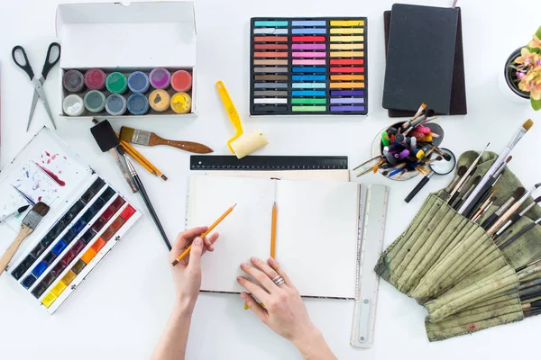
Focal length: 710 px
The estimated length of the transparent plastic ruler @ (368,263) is 31 centimeters.
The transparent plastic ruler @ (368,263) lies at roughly 138 centimeters from the camera.
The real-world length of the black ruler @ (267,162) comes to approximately 31 centimeters.
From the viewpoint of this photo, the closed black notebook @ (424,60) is 138 centimeters away.
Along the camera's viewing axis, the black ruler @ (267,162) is 140 centimeters out.
